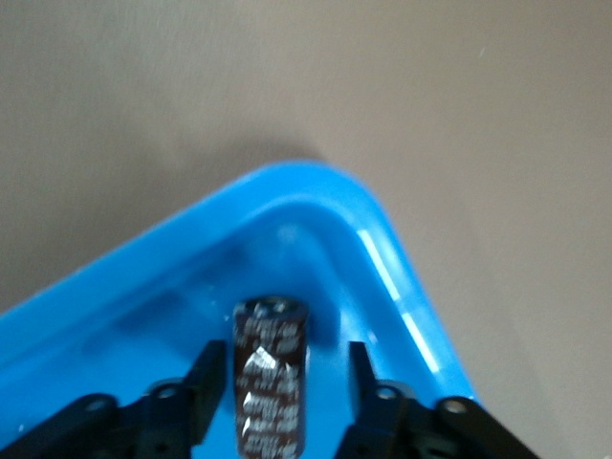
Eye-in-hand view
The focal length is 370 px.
Query: Does the photo show an electrolytic capacitor? Answer in JSON.
Result: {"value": true}
